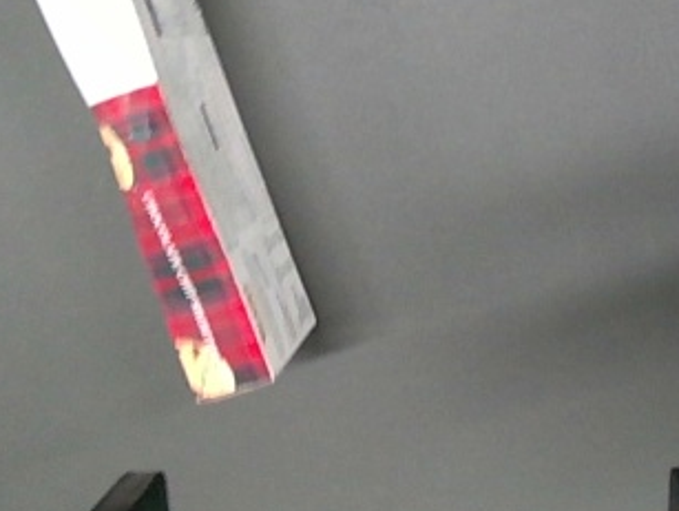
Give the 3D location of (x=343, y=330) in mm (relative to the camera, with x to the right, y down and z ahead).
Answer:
(4, 41, 483)

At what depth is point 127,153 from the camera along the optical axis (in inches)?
15.43

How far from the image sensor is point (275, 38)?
1.463 feet

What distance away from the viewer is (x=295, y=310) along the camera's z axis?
455 millimetres

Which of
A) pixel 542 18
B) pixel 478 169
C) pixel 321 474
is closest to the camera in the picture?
pixel 542 18

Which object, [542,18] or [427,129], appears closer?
[542,18]

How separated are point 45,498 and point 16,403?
0.206 ft

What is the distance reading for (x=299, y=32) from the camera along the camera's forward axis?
1.450 feet

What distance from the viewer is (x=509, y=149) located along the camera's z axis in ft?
1.416

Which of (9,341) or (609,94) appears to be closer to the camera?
(609,94)

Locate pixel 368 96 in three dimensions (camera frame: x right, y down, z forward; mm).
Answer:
(15, -82, 442)

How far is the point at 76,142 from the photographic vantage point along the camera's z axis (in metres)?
0.489

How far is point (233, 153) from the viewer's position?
44.1cm

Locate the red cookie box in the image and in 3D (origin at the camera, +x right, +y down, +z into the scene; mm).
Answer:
[155, 136], at (-78, -53, 388)

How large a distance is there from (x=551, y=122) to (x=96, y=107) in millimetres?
214

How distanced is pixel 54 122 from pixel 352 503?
27.1cm

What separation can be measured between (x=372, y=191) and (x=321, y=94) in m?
0.057

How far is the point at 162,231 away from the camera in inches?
15.69
